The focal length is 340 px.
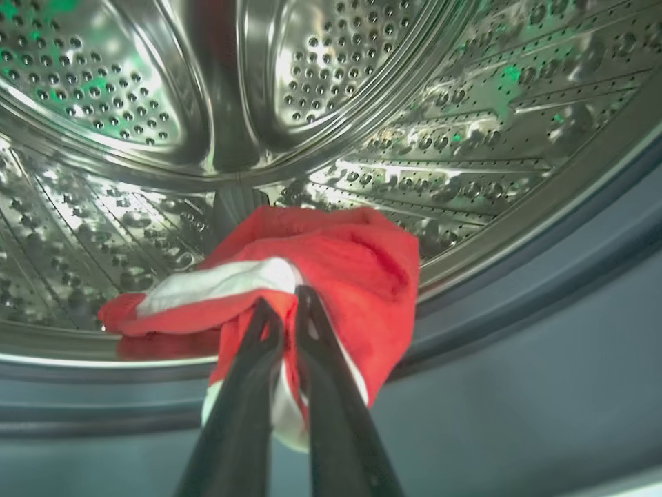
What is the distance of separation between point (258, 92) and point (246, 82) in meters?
0.016

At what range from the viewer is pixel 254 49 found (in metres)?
0.311

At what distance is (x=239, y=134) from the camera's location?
0.357m

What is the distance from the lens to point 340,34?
1.083 ft

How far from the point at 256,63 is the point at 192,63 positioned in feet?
0.196

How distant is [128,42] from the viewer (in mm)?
282

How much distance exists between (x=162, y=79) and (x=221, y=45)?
0.067 meters

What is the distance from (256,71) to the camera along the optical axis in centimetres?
32.5

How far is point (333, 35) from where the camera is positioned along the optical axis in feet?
1.080

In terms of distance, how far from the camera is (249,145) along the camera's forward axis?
1.199 ft

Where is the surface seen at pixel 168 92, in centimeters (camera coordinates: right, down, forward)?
(-15.9, -15.5, 31.7)

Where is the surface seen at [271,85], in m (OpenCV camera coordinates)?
(-0.060, -0.165, 0.341)

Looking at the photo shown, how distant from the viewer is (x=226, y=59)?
0.308 m
